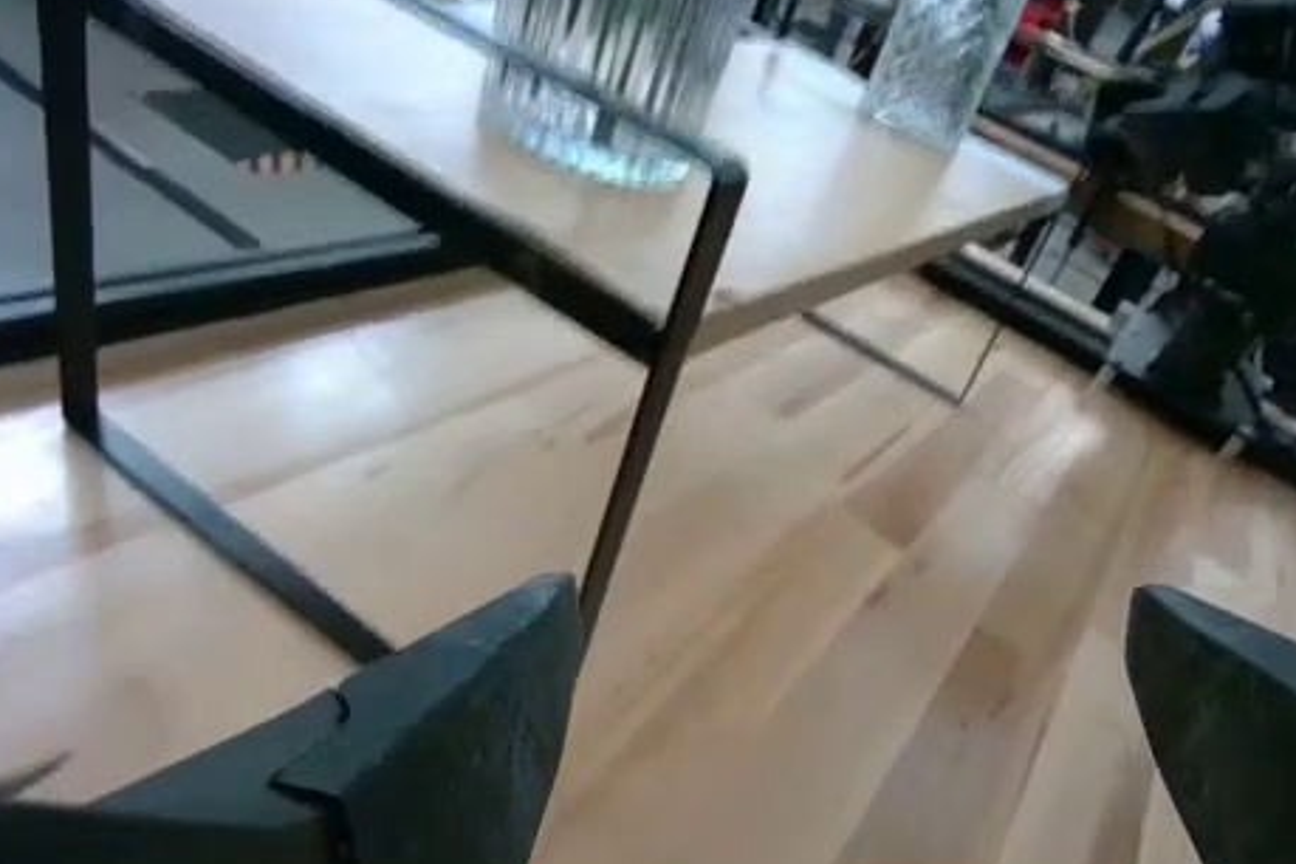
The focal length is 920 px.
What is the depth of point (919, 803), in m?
0.313
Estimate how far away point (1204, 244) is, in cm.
69.5
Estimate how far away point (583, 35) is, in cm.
22.3
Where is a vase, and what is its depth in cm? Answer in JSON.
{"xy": [933, 97], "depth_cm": 45.0}
